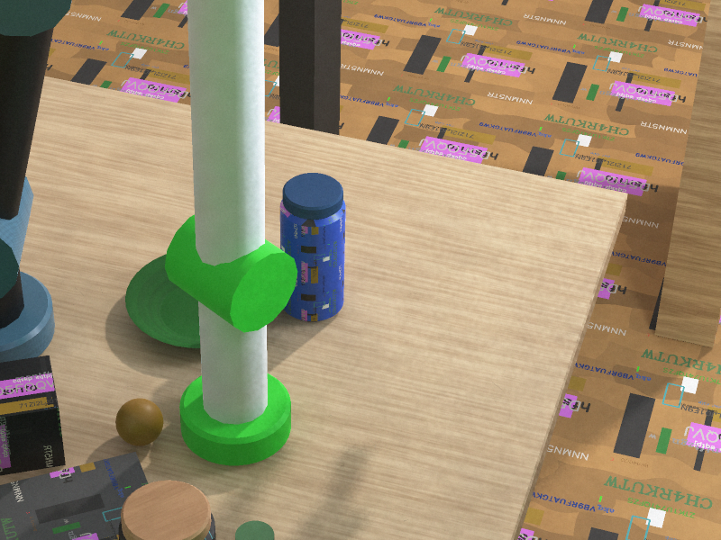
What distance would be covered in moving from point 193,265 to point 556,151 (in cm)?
192.0

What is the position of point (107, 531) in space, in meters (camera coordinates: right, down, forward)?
(-0.214, 0.222, 1.553)

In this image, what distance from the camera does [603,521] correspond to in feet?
8.75

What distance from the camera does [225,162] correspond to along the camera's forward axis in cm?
144.2

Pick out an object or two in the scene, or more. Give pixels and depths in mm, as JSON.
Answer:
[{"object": "ball", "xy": [139, 422], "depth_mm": 1625}]

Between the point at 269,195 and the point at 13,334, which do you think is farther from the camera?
the point at 269,195

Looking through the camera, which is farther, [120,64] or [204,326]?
[120,64]

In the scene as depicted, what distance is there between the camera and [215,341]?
1.57 meters

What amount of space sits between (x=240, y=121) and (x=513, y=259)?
52.3cm

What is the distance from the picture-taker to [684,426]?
2823 mm

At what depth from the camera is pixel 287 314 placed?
1795 millimetres

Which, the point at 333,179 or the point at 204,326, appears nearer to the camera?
the point at 204,326

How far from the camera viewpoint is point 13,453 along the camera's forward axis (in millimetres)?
1606

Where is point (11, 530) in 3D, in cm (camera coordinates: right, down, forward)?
(-29.6, 22.1, 155.1)

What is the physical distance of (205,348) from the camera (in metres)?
1.59

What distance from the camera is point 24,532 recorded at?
1550mm

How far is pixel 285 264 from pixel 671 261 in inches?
57.23

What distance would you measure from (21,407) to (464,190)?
23.02 inches
